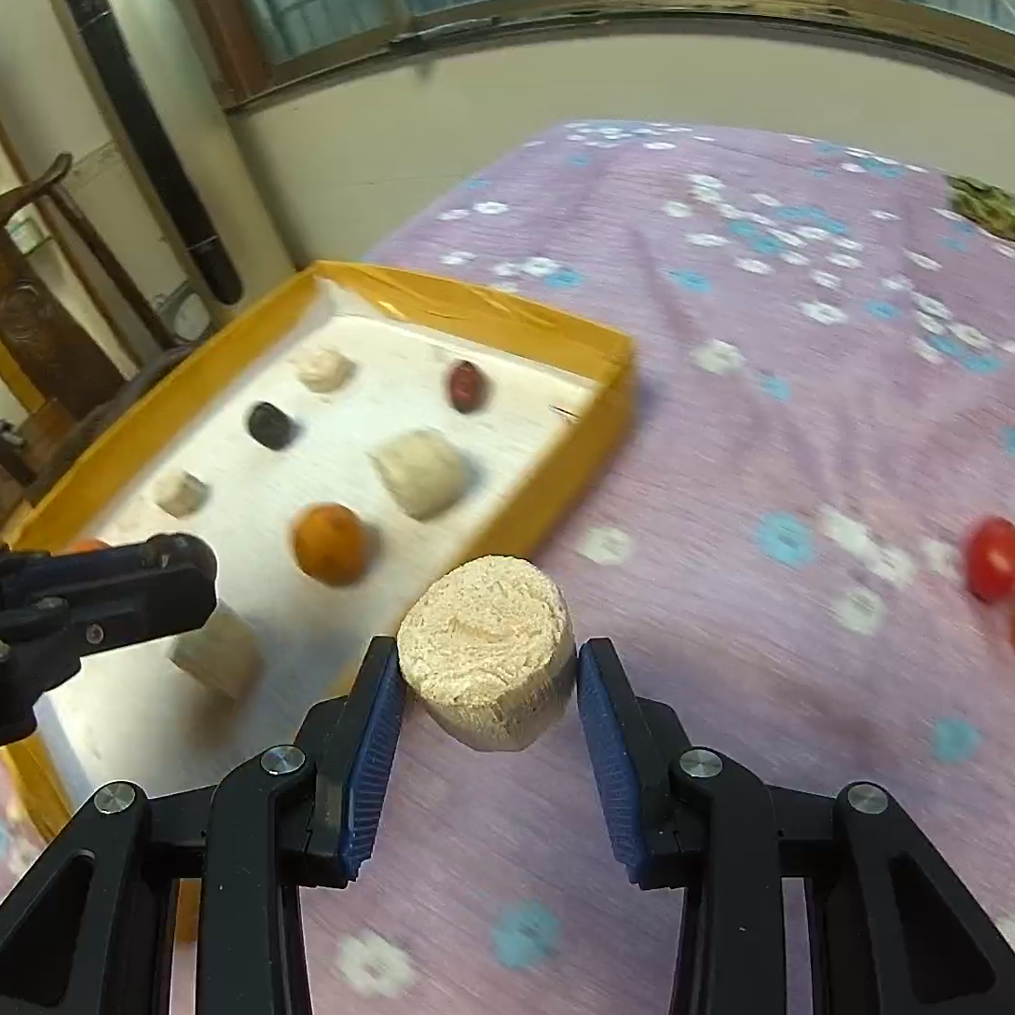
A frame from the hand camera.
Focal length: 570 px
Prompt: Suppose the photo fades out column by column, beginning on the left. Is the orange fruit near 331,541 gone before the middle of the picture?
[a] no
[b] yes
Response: [b]

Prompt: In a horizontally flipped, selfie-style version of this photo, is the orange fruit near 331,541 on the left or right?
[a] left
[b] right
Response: [b]

